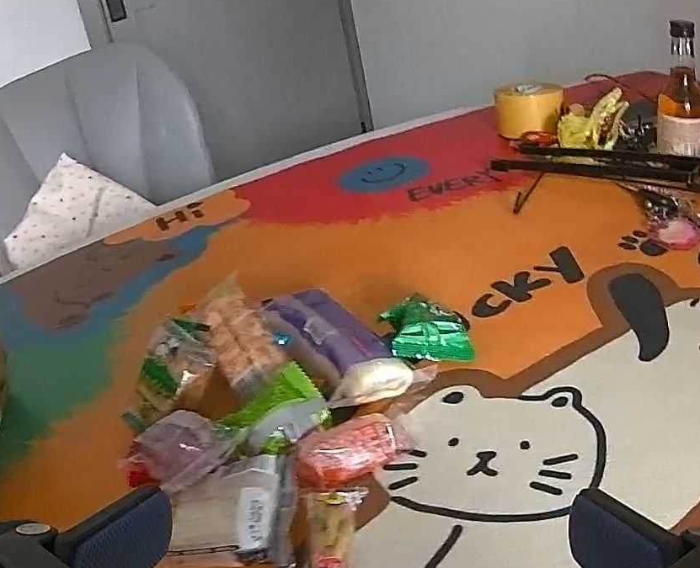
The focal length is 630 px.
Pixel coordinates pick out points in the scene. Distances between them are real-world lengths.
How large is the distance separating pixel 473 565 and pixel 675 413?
5.66 inches

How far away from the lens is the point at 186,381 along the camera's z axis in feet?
1.182

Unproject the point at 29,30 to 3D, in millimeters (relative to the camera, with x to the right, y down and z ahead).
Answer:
(-1018, -831, 1715)

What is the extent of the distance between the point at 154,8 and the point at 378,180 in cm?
159.4

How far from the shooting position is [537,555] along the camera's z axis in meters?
0.256

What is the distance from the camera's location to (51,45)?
176.5cm

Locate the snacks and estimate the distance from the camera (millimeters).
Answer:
(279, 392), 329 millimeters

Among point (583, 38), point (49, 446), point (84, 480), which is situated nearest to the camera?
point (84, 480)

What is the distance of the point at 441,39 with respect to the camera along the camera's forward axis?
1.591 metres

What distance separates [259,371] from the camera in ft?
1.176

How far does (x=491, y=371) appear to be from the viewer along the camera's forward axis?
1.205 ft

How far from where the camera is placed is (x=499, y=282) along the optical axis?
17.53 inches

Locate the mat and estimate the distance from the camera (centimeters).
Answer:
(515, 308), 41.5 centimeters

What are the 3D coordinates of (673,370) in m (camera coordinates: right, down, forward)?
(0.191, 0.048, 0.335)

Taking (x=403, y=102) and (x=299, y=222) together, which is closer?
(x=299, y=222)

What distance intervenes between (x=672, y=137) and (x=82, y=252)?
0.626m

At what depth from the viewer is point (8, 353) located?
50.0 cm

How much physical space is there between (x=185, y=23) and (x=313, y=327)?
1850mm

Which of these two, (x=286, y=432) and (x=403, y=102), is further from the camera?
(x=403, y=102)
